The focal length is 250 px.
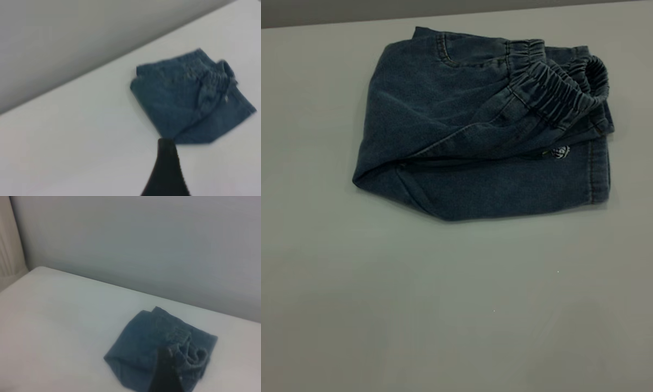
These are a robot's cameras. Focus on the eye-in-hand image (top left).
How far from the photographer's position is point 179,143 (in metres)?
0.644

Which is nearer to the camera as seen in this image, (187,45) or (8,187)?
(8,187)

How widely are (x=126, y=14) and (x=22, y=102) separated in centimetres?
44.8

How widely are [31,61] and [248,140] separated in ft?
2.087

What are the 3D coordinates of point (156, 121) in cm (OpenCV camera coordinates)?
(6.2, 5.6, 68.0)

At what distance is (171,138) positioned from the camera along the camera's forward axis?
0.651m

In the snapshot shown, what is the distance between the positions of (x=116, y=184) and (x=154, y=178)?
0.547 metres

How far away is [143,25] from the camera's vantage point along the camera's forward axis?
0.859 m

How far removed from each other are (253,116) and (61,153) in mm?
517

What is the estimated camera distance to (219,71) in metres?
0.748

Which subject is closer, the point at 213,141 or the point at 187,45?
the point at 213,141

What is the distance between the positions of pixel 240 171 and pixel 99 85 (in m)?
0.453

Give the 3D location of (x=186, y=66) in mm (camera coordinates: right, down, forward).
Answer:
(163, -105, 767)

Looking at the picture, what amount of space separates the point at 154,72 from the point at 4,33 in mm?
421

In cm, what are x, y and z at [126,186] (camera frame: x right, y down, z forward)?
(-1.5, 20.6, 60.1)

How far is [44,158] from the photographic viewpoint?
657mm

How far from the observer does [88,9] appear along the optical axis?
0.714 meters

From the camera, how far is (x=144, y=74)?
0.775m

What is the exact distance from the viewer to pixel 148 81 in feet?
2.482

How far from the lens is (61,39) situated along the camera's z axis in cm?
73.6
